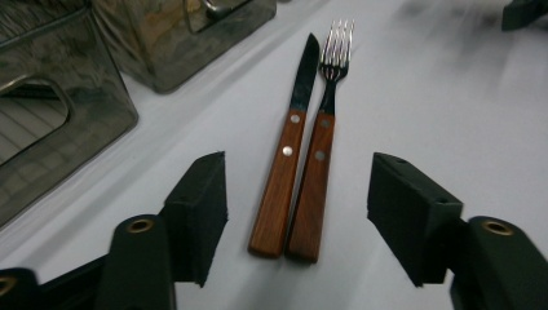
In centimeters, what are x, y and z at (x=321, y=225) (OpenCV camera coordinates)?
(2.5, 3.6, 14.2)

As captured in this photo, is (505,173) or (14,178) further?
(505,173)

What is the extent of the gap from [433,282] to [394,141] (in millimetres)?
130

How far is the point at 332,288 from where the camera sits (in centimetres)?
13.1

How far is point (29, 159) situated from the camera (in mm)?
135

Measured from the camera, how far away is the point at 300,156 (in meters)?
0.175

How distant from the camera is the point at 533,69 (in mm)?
246

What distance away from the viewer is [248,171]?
16.8 centimetres

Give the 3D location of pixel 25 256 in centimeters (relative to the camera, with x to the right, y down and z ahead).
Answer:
(-11.8, 4.9, 13.3)

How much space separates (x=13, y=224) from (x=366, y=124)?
8.34 inches

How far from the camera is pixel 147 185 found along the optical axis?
0.158 meters

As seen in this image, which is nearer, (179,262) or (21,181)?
(179,262)

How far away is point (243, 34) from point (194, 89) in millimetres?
74

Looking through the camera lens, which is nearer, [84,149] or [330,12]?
[84,149]

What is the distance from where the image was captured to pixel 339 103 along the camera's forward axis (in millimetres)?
206

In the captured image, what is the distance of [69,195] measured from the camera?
0.152 m

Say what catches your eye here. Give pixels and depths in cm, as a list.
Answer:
- knife (288, 151): 16.6 cm

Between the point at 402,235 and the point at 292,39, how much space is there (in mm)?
215
